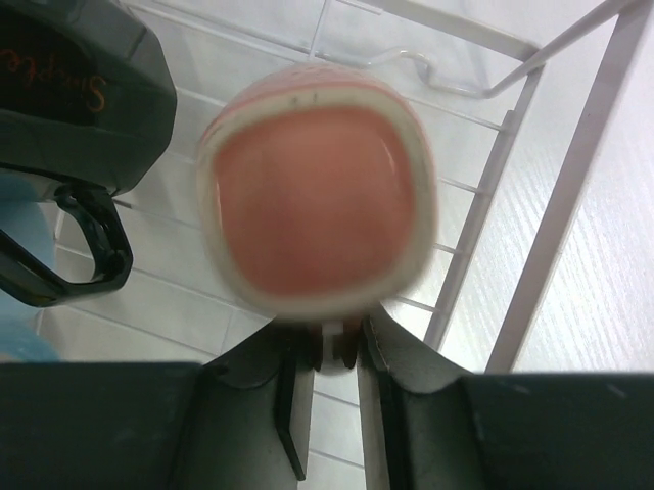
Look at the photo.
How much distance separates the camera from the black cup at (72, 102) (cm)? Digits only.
10.9
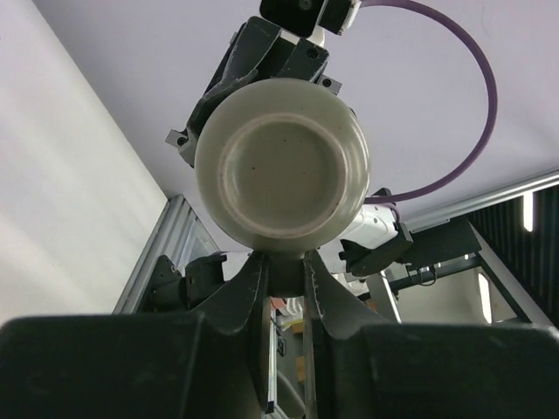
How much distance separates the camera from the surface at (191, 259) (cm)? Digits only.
77.6
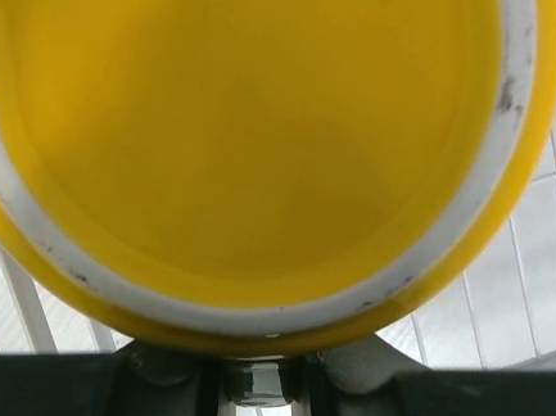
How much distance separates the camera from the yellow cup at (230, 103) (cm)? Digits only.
7.4
